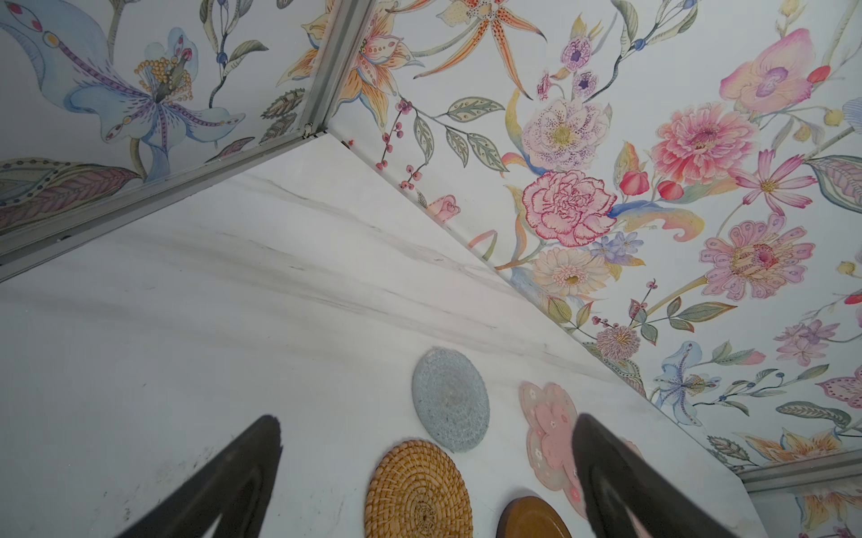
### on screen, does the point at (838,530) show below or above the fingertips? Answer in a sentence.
In the 2D image, the point at (838,530) is below the fingertips.

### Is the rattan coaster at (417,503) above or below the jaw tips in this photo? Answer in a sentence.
In the photo, the rattan coaster at (417,503) is below the jaw tips.

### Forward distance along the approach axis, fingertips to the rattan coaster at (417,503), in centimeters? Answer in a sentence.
Counting only the direction the gripper points, the rattan coaster at (417,503) is ahead of the jaw tips by 8.5 centimeters.

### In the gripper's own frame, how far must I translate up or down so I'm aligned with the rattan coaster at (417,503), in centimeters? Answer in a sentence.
The TCP, moving up or down in the end effector's frame to center on the rattan coaster at (417,503), needs to go 20.5 centimeters down.

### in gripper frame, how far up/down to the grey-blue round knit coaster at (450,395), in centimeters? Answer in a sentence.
The gripper's vertical error to the grey-blue round knit coaster at (450,395), expressed in its own frame, is 19.7 centimeters down.

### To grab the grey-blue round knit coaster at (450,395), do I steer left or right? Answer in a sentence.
Relative to the gripper, the grey-blue round knit coaster at (450,395) is on the right.

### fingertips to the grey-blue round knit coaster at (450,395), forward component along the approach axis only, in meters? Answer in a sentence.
Measured along the approach axis, the fingertips are short of the grey-blue round knit coaster at (450,395) by 0.185 meters.

